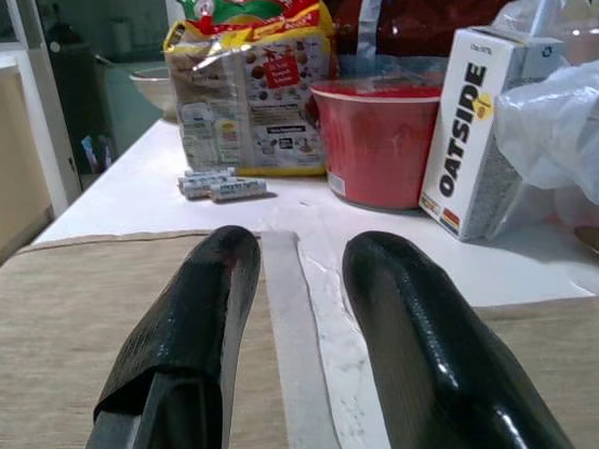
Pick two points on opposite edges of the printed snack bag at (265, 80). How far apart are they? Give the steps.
Actual size: about 14.2 cm
Edge pixels: (174, 86), (330, 76)
Apparent size = sqrt((330 - 174)^2 + (86 - 76)^2) = 156 px
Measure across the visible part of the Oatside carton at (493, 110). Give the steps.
Actual size: about 12.5 cm
Edge pixels: (464, 239), (511, 32)
Apparent size = sqrt((511 - 464)^2 + (239 - 32)^2) = 212 px
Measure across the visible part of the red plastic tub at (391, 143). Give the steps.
Actual size: about 8.0 cm
Edge pixels: (325, 143), (429, 143)
Apparent size = 429 - 325 = 104 px
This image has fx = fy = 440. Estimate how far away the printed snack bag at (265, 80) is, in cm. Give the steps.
Depth = focal length * actual size / apparent size = 440 * 14.2 / 156 = 40.1 cm
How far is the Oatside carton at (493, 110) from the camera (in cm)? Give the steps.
Depth = focal length * actual size / apparent size = 440 * 12.5 / 212 = 25.9 cm
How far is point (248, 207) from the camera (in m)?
0.356
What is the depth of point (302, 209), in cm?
34.6
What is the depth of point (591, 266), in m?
0.245
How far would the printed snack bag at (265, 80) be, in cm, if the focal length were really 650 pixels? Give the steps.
Depth = focal length * actual size / apparent size = 650 * 14.2 / 156 = 59.2 cm
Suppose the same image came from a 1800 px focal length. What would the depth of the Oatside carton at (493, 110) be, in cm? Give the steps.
Depth = focal length * actual size / apparent size = 1800 * 12.5 / 212 = 106.1 cm
